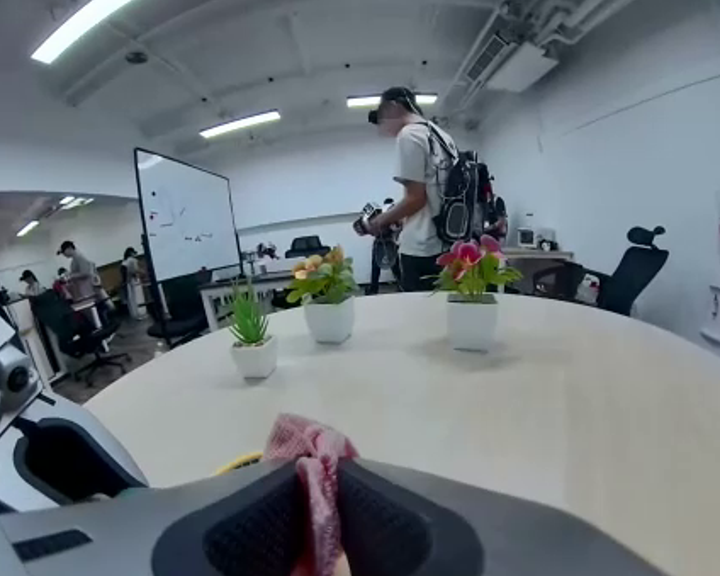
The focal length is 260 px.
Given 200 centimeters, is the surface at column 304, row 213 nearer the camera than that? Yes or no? no
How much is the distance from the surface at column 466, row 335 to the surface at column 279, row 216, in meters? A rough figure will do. I get 4.96 meters.
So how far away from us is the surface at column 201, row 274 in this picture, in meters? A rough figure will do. That's 1.99 meters.
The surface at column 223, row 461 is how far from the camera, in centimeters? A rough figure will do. Roughly 16 centimeters.
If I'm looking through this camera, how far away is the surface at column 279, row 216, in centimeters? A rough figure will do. Around 478 centimeters.
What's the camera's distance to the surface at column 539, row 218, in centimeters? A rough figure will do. 338 centimeters from the camera.
